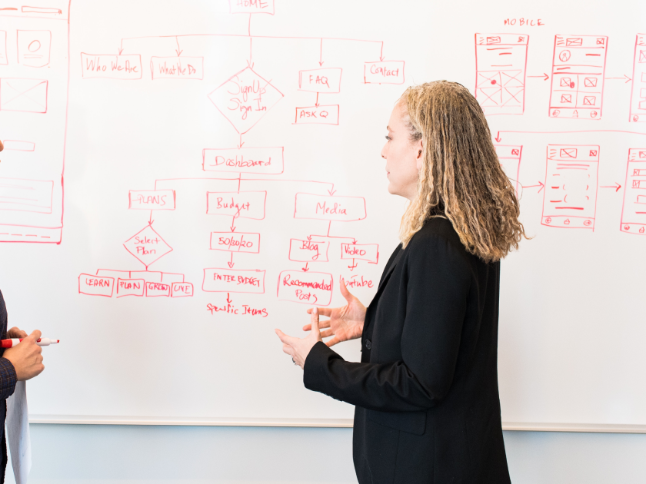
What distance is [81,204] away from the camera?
1923 millimetres

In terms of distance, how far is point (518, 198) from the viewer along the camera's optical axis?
2087 mm

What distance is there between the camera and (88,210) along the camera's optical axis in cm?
193

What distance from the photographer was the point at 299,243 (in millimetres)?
2020

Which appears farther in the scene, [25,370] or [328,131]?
[328,131]

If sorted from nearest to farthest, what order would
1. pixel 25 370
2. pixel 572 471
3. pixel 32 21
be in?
pixel 25 370 → pixel 32 21 → pixel 572 471

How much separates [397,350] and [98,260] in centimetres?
121

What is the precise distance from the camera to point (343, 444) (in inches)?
84.4

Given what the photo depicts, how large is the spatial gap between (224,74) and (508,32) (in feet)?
3.38

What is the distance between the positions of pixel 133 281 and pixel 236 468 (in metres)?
0.83

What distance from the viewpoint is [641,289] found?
7.03 ft

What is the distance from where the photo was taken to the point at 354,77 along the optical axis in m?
1.99

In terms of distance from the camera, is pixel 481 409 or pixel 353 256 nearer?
pixel 481 409

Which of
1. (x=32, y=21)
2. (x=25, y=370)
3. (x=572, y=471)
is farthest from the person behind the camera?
(x=572, y=471)

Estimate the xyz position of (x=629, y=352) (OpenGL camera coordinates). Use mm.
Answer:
(1136, -412, -2157)

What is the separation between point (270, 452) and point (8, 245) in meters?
1.27

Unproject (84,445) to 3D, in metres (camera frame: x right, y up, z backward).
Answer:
(-0.92, -0.79, -2.03)

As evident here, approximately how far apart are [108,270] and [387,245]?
1.04m

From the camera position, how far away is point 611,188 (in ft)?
6.92

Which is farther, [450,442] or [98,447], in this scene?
[98,447]

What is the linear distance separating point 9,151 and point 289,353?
51.2 inches

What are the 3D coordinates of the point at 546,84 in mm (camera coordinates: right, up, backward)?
(800, 571, -2057)

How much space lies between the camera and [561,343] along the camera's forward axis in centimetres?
214
